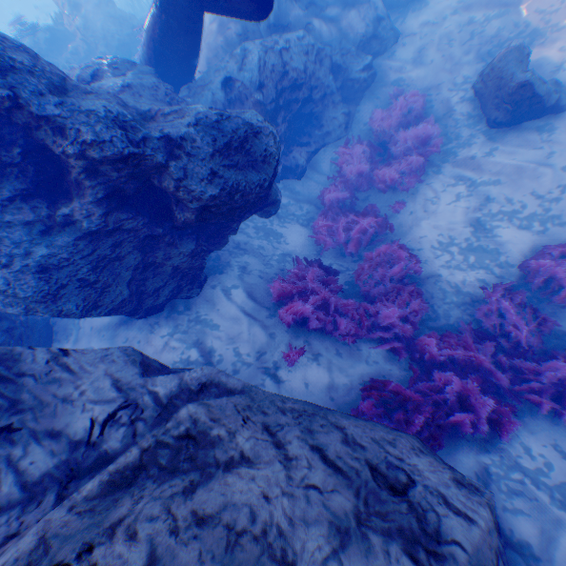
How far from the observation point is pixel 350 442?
9.96 feet

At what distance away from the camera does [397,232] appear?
7.88 m

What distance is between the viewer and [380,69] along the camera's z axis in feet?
33.5

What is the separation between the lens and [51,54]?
48.0 ft

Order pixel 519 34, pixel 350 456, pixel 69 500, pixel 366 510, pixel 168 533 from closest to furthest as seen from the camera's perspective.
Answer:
pixel 168 533
pixel 69 500
pixel 366 510
pixel 350 456
pixel 519 34

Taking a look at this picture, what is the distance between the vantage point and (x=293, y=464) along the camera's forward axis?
262cm

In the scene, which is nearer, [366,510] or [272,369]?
[366,510]

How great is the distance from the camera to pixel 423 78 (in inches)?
373

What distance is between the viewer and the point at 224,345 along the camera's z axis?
19.8 ft

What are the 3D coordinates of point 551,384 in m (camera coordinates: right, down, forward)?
(4.50, 1.70, 5.14)

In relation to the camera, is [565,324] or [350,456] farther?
[565,324]

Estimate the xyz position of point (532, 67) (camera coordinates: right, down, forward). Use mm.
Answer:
(6687, -5795, 7970)

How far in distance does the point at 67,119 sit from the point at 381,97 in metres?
9.36

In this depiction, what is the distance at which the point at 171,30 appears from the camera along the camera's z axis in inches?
262

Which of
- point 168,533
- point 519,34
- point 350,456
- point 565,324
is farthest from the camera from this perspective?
point 519,34

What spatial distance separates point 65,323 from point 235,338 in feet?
15.5

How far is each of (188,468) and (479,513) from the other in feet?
7.79

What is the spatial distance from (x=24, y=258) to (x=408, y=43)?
1239cm

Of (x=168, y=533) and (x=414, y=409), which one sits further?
(x=414, y=409)

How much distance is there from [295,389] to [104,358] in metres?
2.90

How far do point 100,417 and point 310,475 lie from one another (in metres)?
2.26

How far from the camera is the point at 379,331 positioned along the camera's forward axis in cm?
598

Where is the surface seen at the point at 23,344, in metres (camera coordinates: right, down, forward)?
(-5.36, 1.26, 6.38)
